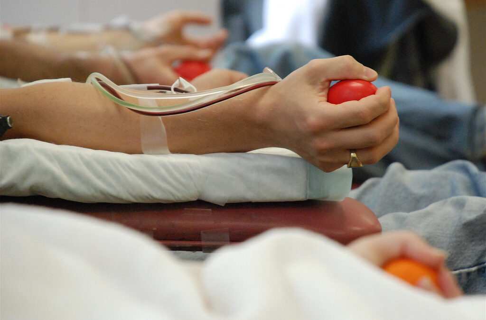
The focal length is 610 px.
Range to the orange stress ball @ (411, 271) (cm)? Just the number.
46.0
